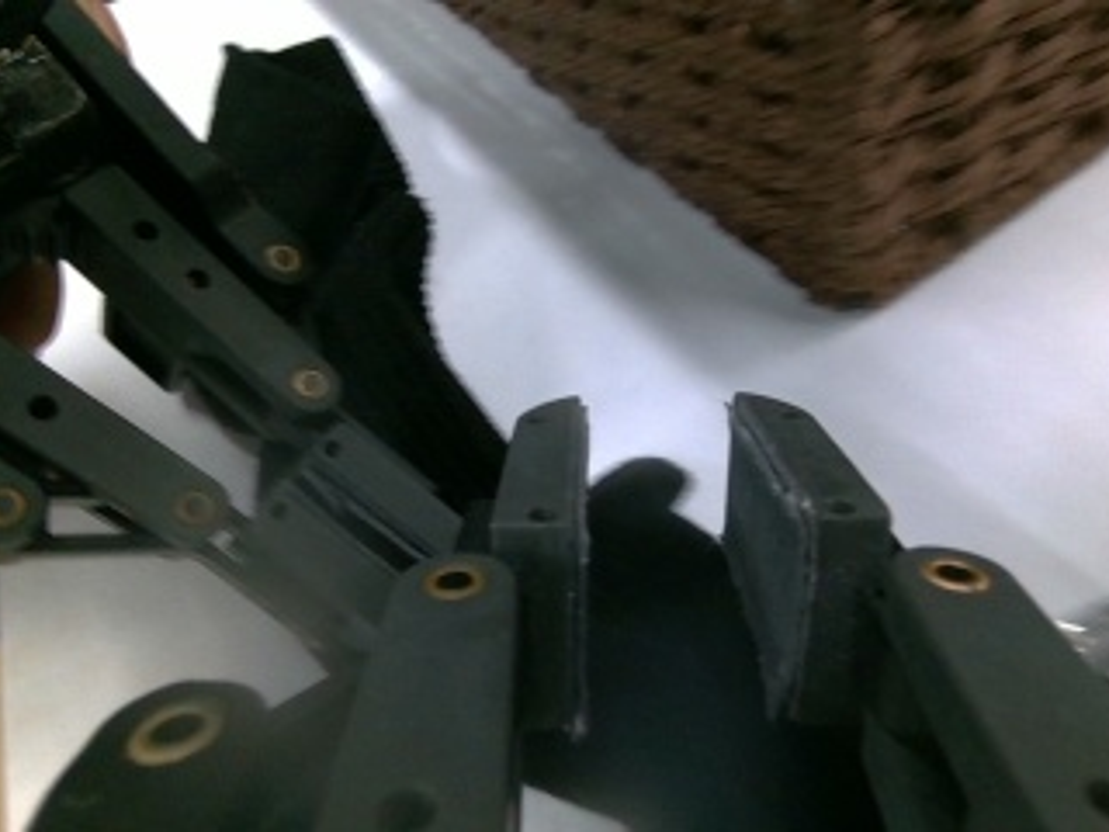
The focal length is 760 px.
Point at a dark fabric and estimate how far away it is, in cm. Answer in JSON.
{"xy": [299, 136], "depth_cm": 13.3}
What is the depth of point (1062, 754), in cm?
4.7
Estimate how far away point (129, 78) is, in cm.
11.7
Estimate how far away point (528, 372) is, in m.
0.178
